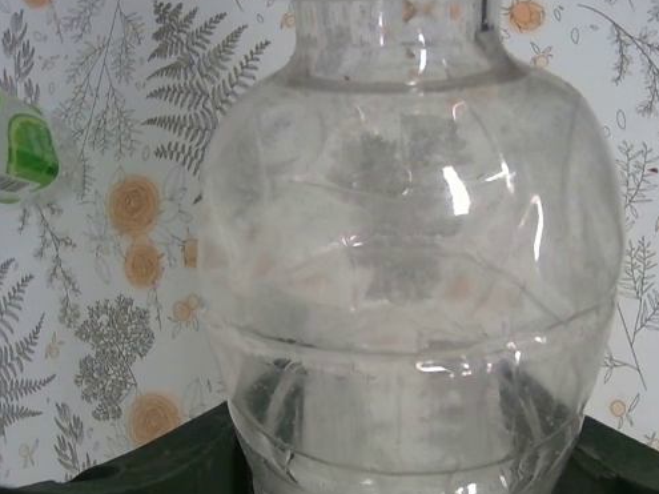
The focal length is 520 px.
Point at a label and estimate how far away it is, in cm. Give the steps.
Pixel: (16, 149)
Endpoints: (17, 100), (17, 200)
Size in the image = 200 - 100 = 100 px
Physical size ≈ 6.0 cm
Distance from the camera = focal length × physical size / size in the image = 520 × 6.0 / 100 = 31.2 cm
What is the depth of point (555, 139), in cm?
30.2
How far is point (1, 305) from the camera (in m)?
0.367
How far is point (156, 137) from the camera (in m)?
0.346
